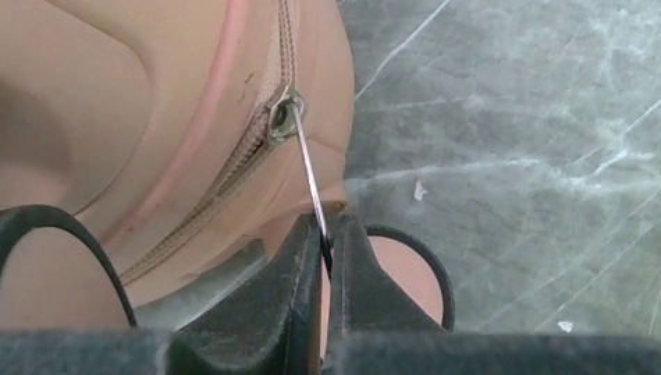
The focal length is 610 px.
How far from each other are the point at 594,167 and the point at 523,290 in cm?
5.5

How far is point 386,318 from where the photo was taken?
84 mm

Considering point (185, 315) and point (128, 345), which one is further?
point (185, 315)

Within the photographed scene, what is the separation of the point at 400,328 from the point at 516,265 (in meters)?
0.169

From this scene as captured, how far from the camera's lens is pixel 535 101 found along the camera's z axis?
9.53 inches

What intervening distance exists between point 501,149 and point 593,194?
0.039 metres

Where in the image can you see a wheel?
(13, 261)

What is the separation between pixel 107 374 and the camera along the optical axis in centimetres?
3.3

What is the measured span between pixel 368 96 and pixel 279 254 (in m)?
0.162

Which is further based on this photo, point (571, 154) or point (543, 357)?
point (571, 154)

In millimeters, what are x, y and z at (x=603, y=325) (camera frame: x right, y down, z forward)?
(102, 51, 223)

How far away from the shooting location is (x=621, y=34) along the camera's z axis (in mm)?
234

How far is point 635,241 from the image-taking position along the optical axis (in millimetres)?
223

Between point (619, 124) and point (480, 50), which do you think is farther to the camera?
point (480, 50)

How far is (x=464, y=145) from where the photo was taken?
0.819 ft

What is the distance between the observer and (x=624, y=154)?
22.8 cm

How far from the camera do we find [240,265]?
0.273m

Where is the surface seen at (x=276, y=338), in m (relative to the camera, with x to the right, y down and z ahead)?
(-0.006, 0.018, 0.073)

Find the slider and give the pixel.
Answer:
(281,117)
